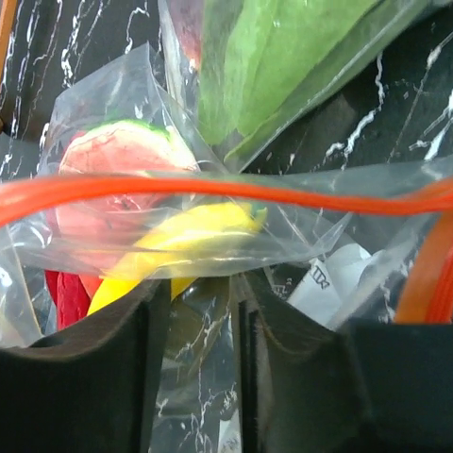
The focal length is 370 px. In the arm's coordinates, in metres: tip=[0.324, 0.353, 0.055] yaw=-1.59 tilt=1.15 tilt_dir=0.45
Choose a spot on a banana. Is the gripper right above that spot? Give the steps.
Banana: at (226, 222)
Where the gripper would land: (215, 271)
Error right in the image ≈ 0.007 m
Error up in the image ≈ 0.020 m
Image right, in the arm's axes = (cos(yaw), sin(yaw)) = (cos(-1.59), sin(-1.59)) = (-0.019, -1.000)
Image up, in the arm's axes = (-sin(yaw), cos(yaw)) = (1.000, -0.019)
Move = error right · image right + error up · image up = 0.007 · (-0.019, -1.000) + 0.020 · (1.000, -0.019) = (0.020, -0.007) m
New position = tip + move = (0.324, 0.353) + (0.020, -0.007) = (0.344, 0.346) m
Distance to move = √(0.020² + (-0.007)²) = 0.021 m
Lined up (within 0.02 m)? 0.021 ≥ 0.02, so no
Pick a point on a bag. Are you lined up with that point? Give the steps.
Bag: at (245, 68)
Where the gripper would land: (215, 271)
Error right in the image ≈ 0.026 m
Error up in the image ≈ 0.076 m
Image right, in the arm's axes = (cos(yaw), sin(yaw)) = (cos(-1.59), sin(-1.59)) = (-0.019, -1.000)
Image up, in the arm's axes = (-sin(yaw), cos(yaw)) = (1.000, -0.019)
Move = error right · image right + error up · image up = 0.026 · (-0.019, -1.000) + 0.076 · (1.000, -0.019) = (0.076, -0.027) m
New position = tip + move = (0.324, 0.353) + (0.076, -0.027) = (0.400, 0.326) m
Distance to move = √(0.076² + (-0.027)²) = 0.081 m
Lined up (within 0.02 m)? 0.081 ≥ 0.02, so no
